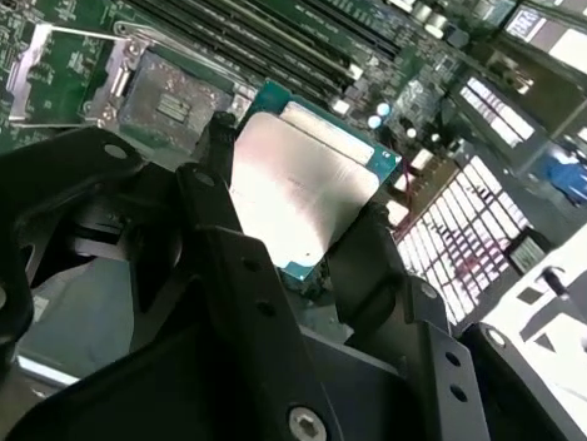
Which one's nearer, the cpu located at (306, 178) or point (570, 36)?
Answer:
the cpu located at (306, 178)
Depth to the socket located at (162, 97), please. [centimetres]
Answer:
roughly 30.4 centimetres
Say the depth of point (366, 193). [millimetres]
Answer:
roughly 149 millimetres
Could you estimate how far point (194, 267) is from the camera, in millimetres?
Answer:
roughly 88 millimetres
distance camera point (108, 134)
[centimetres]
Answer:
roughly 10.6 centimetres
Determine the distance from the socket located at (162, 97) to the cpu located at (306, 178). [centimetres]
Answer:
roughly 19.0 centimetres
